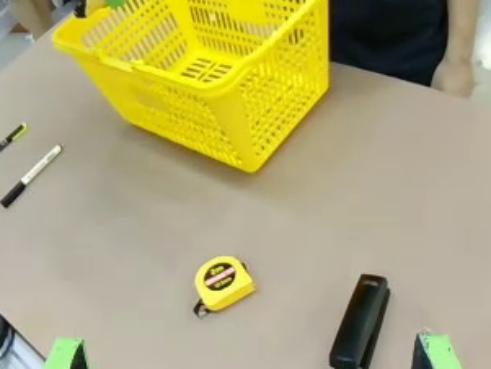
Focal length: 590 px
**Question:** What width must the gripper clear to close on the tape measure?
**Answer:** About 0.061 metres across.

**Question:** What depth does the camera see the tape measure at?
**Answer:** Estimated at 0.666 metres.

